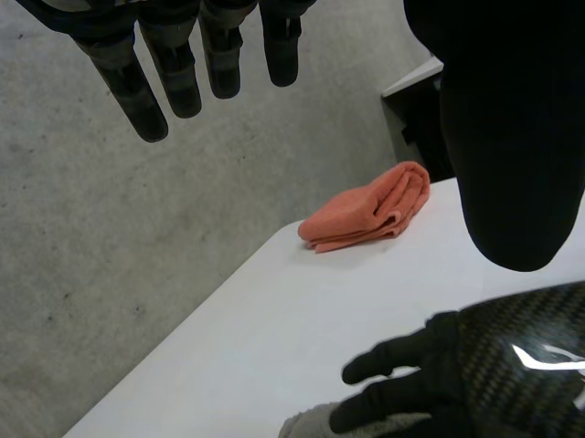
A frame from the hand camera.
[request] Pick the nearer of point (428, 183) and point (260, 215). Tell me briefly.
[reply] Closer: point (428, 183)
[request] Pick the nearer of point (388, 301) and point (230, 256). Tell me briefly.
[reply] Closer: point (388, 301)
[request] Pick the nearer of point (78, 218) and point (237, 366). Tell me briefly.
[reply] Closer: point (237, 366)
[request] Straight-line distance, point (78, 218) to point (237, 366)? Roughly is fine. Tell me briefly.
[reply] Somewhere around 373 millimeters.
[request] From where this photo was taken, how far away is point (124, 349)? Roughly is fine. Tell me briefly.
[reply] Approximately 613 millimeters.
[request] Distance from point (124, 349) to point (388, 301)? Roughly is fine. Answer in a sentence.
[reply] They're about 461 millimeters apart.
